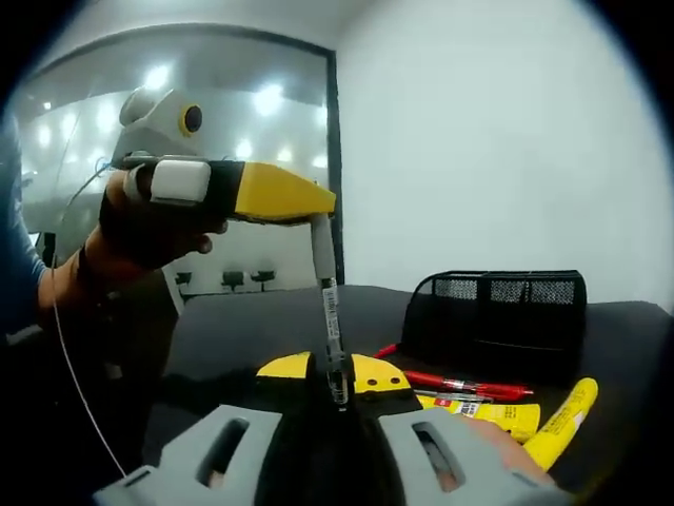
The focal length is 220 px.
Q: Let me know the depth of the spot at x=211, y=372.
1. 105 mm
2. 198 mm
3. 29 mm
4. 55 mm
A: 2
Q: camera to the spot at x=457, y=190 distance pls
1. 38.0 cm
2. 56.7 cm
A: 2
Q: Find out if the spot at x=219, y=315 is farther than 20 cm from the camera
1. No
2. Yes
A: 2
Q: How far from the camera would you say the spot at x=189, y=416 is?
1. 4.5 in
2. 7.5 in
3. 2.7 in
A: 1
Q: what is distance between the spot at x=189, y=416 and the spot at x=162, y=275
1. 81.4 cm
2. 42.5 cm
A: 1
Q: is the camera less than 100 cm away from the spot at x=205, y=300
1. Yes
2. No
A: 1
